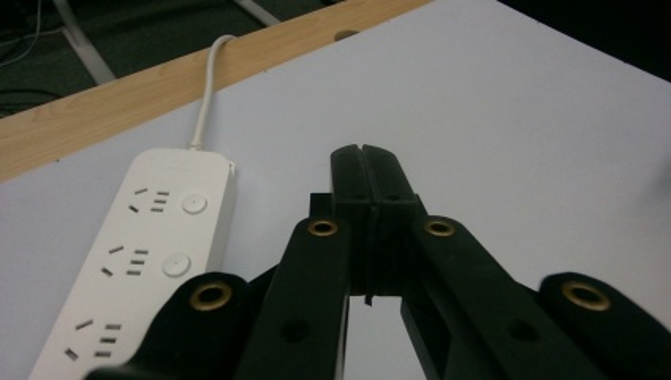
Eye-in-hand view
Q: Camera distance of the power strip? Don't guess: give "NOT_FOUND" if it isn't shown.
A: 0.193 metres
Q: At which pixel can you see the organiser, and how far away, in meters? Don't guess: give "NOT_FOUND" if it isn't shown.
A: NOT_FOUND
Q: Where along the depth axis is the spot at [448, 212], counting from the camera?
A: 0.280 metres
Q: Where along the depth axis is the spot at [176, 260], counting from the camera?
A: 0.195 metres
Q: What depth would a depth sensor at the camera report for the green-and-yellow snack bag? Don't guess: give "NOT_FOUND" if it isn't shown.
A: NOT_FOUND
